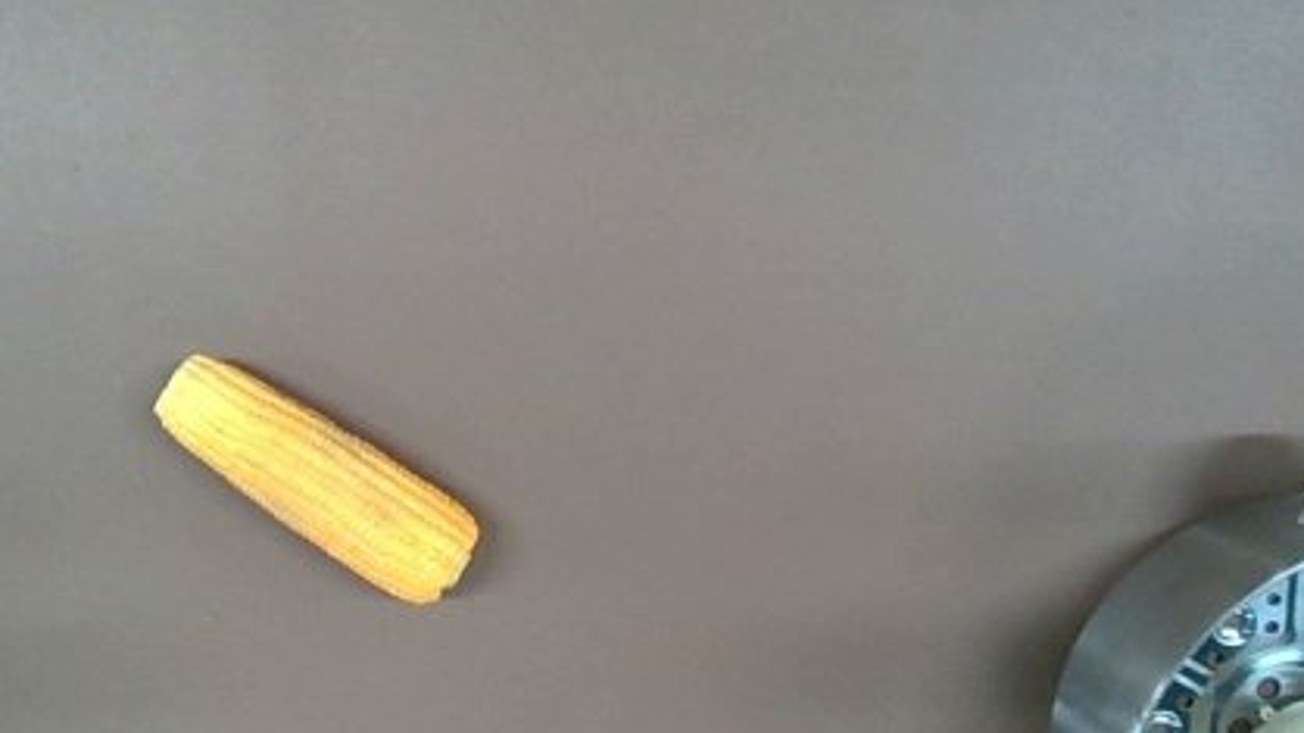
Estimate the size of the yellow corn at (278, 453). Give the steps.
Actual size ≈ 15.3 cm
Edges: (168, 382), (459, 570)
Apparent size = √((459 − 168)² + (570 − 382)²) = 346 px
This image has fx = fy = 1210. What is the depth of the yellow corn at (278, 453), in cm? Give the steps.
Distance = focal length × actual size / apparent size = 1210 × 15.3 / 346 = 53.5 cm
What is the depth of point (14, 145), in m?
0.547
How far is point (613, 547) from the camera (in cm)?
57.3
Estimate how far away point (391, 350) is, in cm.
55.9
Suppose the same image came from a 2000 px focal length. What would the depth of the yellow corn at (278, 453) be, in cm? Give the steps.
Distance = focal length × actual size / apparent size = 2000 × 15.3 / 346 = 88.4 cm
